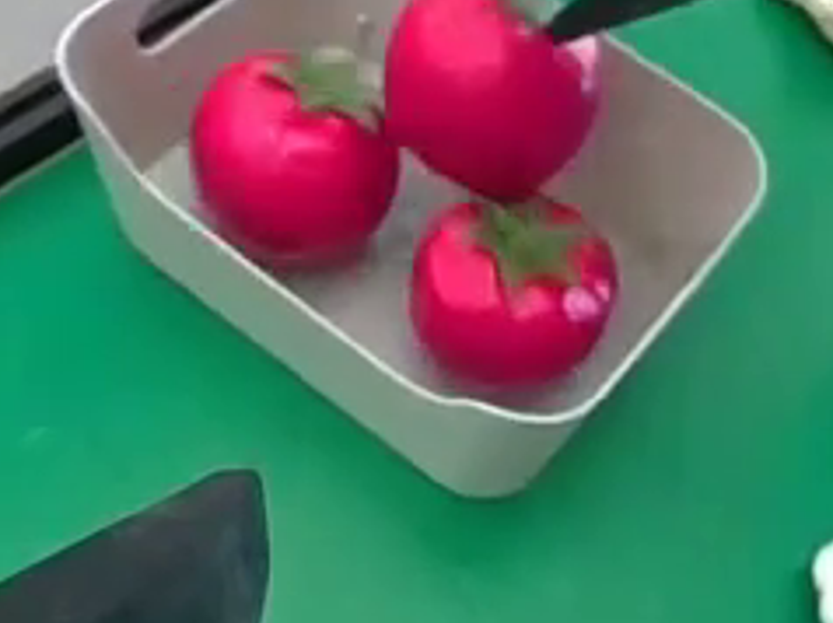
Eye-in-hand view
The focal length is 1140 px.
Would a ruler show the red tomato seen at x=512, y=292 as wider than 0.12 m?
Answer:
no
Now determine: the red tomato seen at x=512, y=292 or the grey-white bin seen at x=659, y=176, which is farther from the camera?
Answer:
the grey-white bin
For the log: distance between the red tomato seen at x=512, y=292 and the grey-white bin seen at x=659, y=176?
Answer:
~0.088 m
